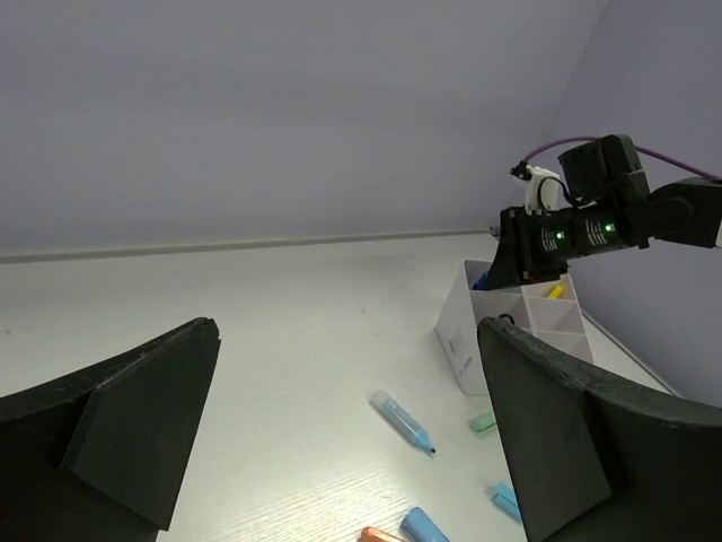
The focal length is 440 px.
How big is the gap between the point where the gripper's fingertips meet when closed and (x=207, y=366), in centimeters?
4.7

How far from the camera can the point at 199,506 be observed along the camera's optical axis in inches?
16.37

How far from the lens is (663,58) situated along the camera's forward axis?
75.2 centimetres

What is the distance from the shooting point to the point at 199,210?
0.73 meters

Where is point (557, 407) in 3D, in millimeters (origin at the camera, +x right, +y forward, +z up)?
(40, 91, -27)

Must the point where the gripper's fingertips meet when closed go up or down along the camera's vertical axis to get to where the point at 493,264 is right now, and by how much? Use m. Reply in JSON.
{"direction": "up", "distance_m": 0.034}

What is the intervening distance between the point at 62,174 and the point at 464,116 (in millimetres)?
679

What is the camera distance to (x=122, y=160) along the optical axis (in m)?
0.63

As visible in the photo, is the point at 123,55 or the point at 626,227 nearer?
the point at 626,227

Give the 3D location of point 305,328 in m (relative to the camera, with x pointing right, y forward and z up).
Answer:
(-0.086, 0.643, -0.073)

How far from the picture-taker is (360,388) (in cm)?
58.0

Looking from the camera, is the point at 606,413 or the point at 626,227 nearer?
the point at 606,413

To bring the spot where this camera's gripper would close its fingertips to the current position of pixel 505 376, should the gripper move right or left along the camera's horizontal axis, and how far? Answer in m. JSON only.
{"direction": "right", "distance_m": 0.046}

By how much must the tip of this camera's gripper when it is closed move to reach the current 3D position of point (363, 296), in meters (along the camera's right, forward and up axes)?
(0.005, 0.588, -0.015)

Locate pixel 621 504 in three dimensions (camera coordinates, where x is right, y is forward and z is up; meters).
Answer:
(0.041, 0.070, -0.036)

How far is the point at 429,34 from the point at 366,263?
15.68 inches

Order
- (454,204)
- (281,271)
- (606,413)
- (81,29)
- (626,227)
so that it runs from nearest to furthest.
(606,413), (626,227), (81,29), (281,271), (454,204)

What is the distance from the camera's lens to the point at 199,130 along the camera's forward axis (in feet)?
2.13

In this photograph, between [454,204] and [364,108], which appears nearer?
[364,108]

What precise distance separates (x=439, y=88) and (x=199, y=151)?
1.408 ft

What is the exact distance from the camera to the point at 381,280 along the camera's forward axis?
2.584 feet

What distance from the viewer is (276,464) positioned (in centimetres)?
46.9

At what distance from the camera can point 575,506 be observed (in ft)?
0.28

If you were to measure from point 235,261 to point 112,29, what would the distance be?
0.35 meters

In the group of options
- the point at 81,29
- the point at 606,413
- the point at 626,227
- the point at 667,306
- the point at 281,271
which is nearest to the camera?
the point at 606,413

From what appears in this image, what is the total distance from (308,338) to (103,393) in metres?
0.55

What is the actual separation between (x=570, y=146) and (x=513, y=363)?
3.072 ft
